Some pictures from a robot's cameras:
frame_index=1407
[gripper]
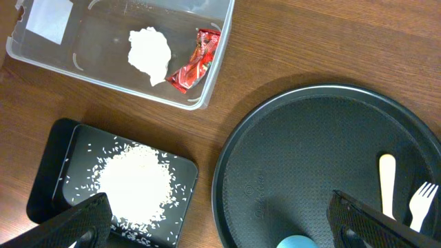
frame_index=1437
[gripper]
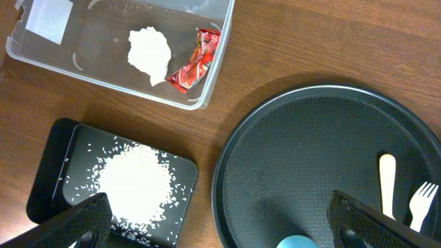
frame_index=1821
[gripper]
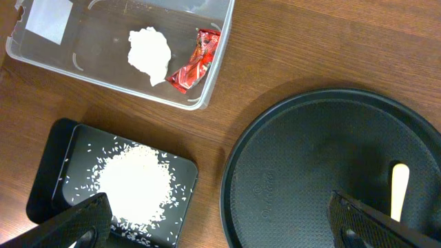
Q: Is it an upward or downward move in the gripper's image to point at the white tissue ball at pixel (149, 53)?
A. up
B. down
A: A
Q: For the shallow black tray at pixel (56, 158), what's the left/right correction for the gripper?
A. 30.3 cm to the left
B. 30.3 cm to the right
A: A
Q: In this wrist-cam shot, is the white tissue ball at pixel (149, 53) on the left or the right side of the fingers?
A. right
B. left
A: B
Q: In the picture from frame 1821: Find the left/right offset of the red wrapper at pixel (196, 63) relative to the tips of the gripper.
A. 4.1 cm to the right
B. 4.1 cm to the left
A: B
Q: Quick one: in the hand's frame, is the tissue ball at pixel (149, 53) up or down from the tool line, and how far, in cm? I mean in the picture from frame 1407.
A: 1.3 cm up.
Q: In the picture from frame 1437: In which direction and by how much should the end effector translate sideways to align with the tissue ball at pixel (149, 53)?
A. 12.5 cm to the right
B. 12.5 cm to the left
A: B
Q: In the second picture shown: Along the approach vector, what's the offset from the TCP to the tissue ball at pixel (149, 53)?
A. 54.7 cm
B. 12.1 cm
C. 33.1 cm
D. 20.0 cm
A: C
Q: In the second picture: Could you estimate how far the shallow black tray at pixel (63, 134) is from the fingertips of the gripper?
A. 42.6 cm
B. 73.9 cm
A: A
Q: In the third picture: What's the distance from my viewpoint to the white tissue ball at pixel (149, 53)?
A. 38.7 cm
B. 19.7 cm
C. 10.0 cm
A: A
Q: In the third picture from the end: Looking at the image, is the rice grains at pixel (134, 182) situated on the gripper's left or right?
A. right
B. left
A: B
